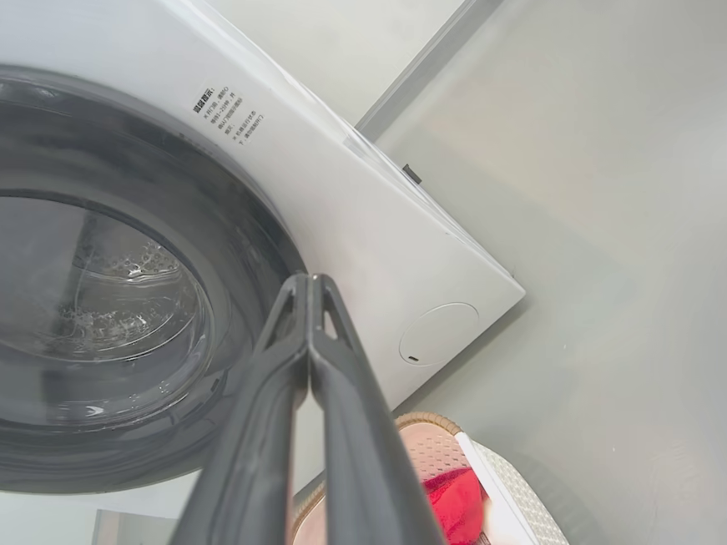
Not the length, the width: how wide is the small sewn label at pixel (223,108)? ~32 millimeters.
